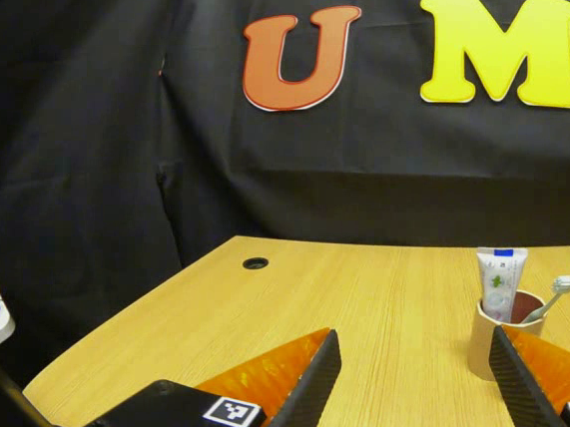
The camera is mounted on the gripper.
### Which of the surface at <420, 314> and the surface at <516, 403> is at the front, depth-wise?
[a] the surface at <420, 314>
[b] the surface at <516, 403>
b

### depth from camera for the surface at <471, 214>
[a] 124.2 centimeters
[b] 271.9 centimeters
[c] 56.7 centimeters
c

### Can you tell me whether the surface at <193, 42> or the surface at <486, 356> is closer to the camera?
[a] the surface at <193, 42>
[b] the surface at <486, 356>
b

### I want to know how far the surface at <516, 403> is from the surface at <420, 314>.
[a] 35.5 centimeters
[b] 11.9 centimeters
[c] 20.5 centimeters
a

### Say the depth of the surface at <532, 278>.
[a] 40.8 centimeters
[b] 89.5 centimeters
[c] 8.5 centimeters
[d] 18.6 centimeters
a

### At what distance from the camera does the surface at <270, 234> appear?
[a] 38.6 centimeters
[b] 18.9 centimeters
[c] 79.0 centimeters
c

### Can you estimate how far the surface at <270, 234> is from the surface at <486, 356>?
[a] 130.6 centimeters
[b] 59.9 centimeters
b

